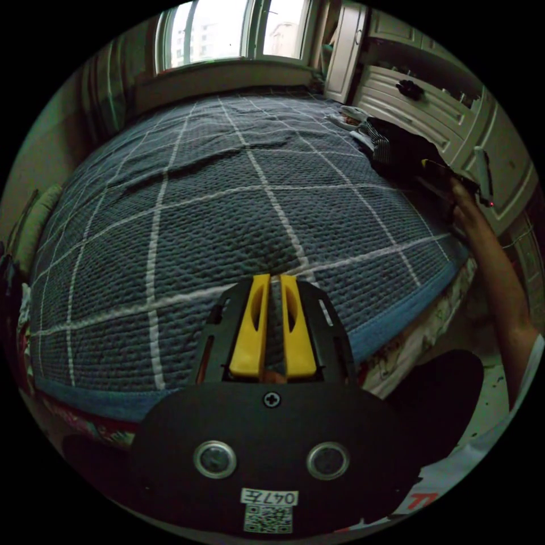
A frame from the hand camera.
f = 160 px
From the lens, the surface at (215, 142) is about 401 millimetres away.
From the lens, the surface at (264, 249) is about 239 millimetres away.
From the lens, the surface at (328, 269) is about 240 millimetres away.
From the lens, the surface at (276, 151) is about 390 millimetres away.
From the lens, the surface at (186, 217) is about 250 millimetres away.
From the lens, the surface at (356, 218) is about 302 millimetres away.
In this image, the depth of the surface at (135, 316) is roughly 168 millimetres.
